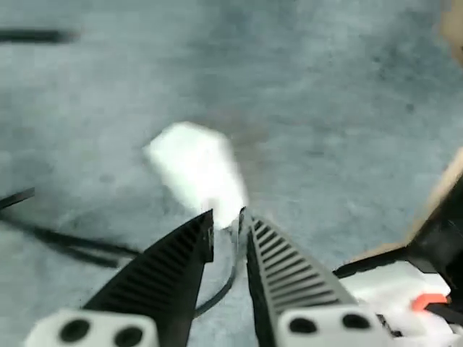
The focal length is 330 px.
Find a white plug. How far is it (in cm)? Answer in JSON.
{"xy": [190, 155], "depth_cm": 15.8}
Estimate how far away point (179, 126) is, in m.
0.157
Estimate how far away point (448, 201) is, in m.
0.201
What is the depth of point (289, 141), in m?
0.167
